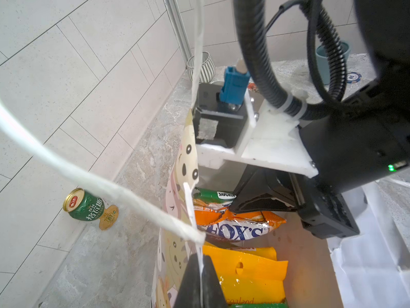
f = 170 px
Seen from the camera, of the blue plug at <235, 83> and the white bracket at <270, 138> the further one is the white bracket.
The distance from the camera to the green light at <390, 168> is 4.4 in.
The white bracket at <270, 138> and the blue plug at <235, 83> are 2.0 in apart.
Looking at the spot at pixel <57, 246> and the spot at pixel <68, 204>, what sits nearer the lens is the spot at pixel <68, 204>.
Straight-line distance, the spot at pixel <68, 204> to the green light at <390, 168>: 19.6 in.
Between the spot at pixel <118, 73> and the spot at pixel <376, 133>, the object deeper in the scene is the spot at pixel <118, 73>.
